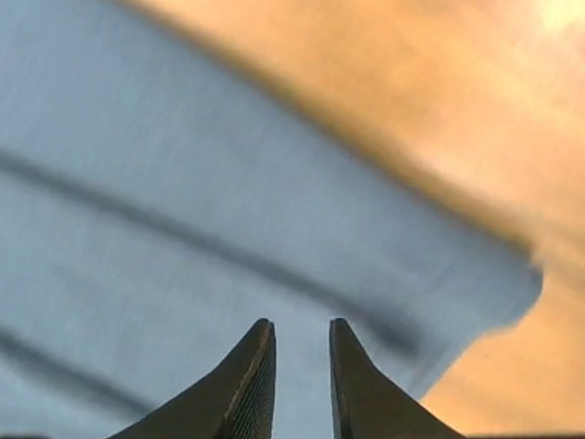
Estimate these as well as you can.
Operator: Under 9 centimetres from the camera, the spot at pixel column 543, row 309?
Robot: no
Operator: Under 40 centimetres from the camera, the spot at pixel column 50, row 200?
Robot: yes
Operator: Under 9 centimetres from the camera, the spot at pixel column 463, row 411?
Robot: no
